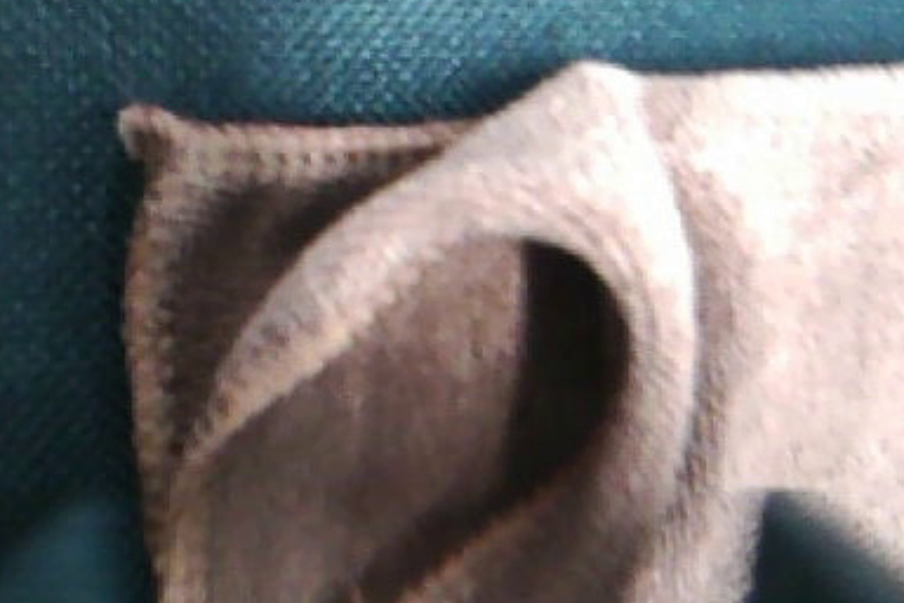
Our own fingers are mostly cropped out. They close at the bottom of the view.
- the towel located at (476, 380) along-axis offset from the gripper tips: 1 cm
